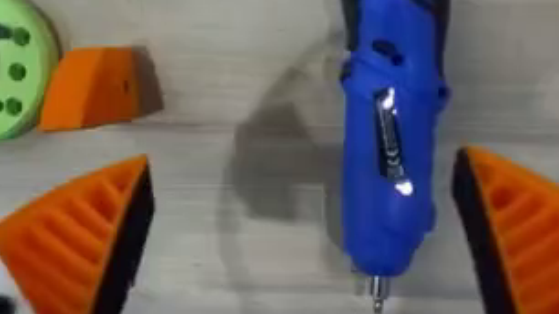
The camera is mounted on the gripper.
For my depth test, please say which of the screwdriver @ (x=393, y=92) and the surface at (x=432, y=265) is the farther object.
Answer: the surface at (x=432, y=265)
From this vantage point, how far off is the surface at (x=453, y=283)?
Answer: ~0.374 m
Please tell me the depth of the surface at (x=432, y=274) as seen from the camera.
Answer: ~0.375 m
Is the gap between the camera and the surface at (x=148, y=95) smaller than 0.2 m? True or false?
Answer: false
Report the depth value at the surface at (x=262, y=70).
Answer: ~0.370 m
